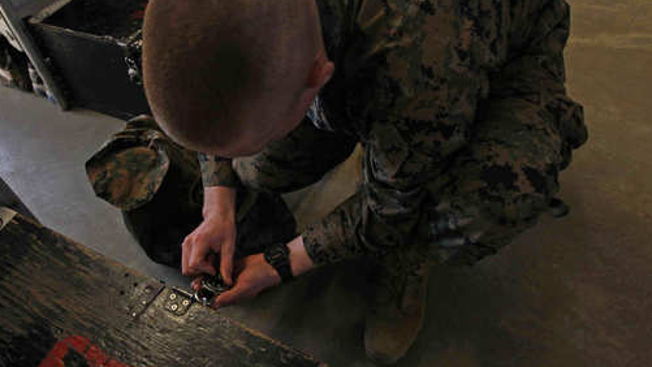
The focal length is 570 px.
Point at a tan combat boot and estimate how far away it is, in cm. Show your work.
Location: (394, 309)
Opposite edges: (383, 363), (404, 263)
Apparent span = √((404 - 383)² + (363 - 263)²) = 102 px
Physical span ≈ 19.0 cm
Distance from the camera = focal length × physical span / apparent span = 570 × 19.0 / 102 = 106.2 cm
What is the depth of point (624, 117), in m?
1.45
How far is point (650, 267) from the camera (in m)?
1.17
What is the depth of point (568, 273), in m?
1.18
